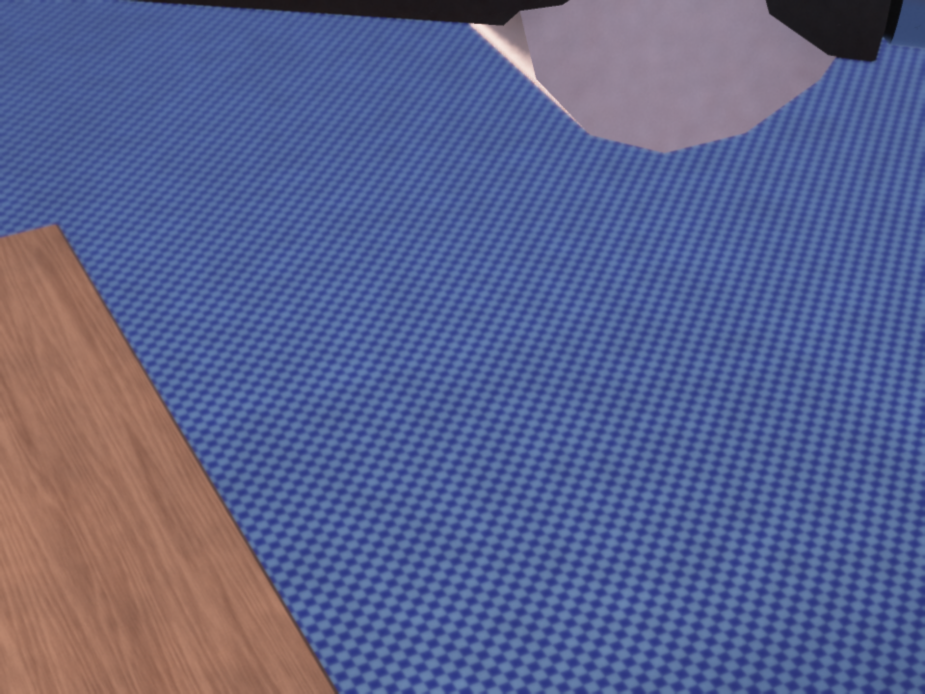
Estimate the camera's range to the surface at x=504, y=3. Approximately 1.2ft
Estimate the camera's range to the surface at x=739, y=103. Approximately 1.3ft
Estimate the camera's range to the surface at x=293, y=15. Approximately 10.9ft
